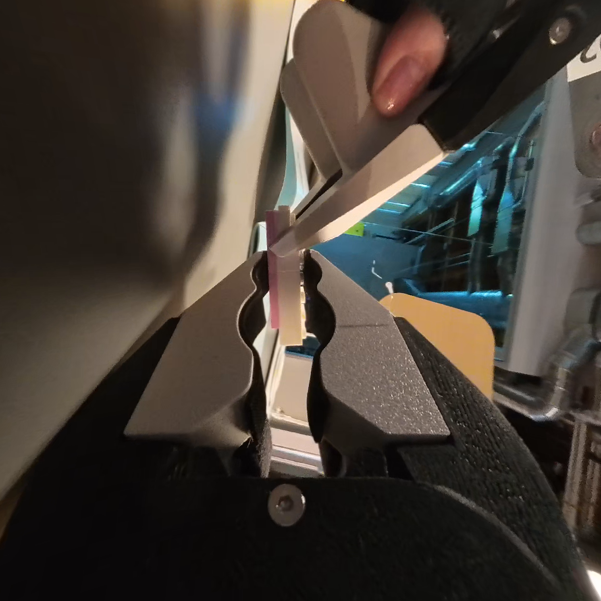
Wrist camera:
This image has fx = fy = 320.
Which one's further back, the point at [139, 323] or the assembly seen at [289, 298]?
The assembly seen at [289, 298].
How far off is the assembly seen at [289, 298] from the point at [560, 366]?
320.4 cm.
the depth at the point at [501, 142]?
410.0 cm.
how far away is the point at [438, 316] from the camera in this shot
56.5 cm.
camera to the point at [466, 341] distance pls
57.4 cm.
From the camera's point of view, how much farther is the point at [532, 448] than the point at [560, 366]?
61.2 cm.
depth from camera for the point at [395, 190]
10.6 cm.
